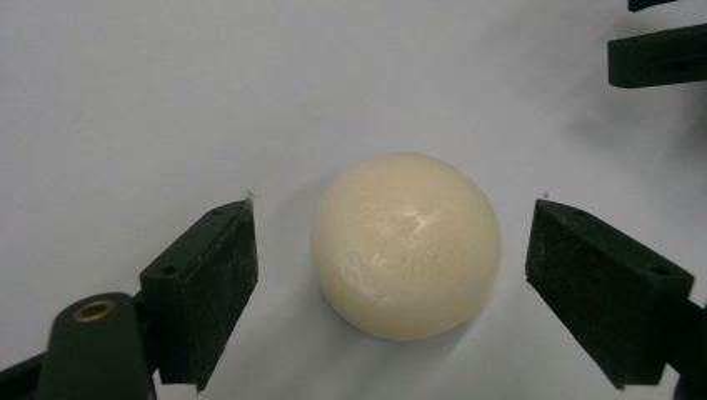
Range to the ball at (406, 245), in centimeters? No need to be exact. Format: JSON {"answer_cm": 11}
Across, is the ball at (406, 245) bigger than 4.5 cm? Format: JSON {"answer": true}
